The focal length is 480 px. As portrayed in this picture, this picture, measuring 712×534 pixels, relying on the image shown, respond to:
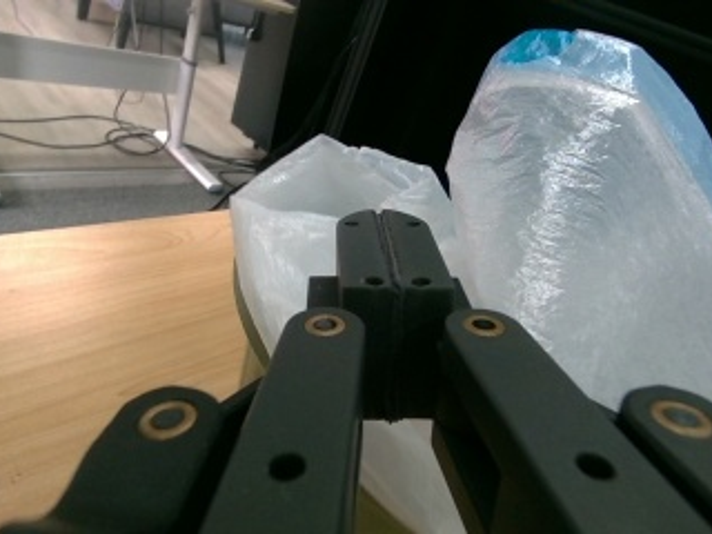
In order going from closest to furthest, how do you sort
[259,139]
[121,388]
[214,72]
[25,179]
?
[121,388] → [25,179] → [259,139] → [214,72]

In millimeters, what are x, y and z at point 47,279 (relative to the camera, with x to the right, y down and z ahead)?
(-260, 10, 401)

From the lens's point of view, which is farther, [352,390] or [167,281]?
[167,281]

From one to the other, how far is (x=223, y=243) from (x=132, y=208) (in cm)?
128.3

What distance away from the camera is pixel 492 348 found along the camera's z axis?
0.230ft

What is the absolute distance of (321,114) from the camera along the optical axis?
73.00 inches

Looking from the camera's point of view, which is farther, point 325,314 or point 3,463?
point 3,463

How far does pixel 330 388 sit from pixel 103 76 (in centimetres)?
202.2

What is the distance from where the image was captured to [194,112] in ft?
8.323

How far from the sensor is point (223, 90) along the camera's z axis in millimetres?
2994

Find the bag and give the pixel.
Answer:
(590, 234)

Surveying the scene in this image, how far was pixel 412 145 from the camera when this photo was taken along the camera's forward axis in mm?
1672

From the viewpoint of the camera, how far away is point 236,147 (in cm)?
234.3

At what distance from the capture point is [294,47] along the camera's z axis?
176.0 cm

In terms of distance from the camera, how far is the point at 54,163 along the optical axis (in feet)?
5.547

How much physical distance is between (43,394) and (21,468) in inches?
2.11

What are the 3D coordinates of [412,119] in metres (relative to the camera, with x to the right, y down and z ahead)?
(0.192, -0.504, 1.647)

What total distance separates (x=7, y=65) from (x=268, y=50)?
2.912ft
